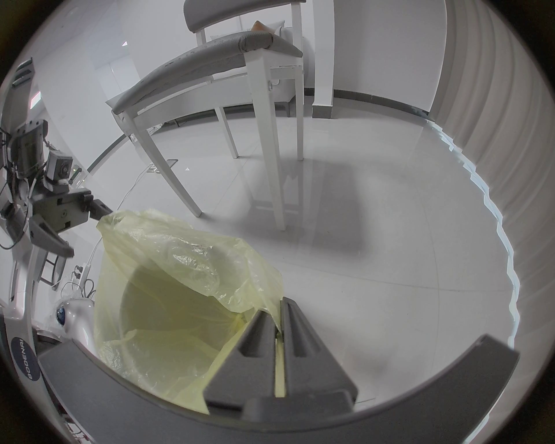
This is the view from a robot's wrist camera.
Tell me the distance between the camera and the spot at pixel (355, 180). Give it in cm. Approx. 54.5 centimeters.
depth check: the spot at pixel (390, 102) beyond the spot at pixel (328, 131)? Answer yes or no. Yes.
Depth reading at the spot at pixel (160, 191), in cm? Approx. 66.9 centimeters.
Give the 3D distance separating the spot at pixel (340, 325) and the spot at pixel (328, 131). Give it in cm. Approx. 95.1 centimeters.
Is it the case that the spot at pixel (225, 188) is closer to the camera than the spot at pixel (252, 149)? Answer yes or no. Yes.
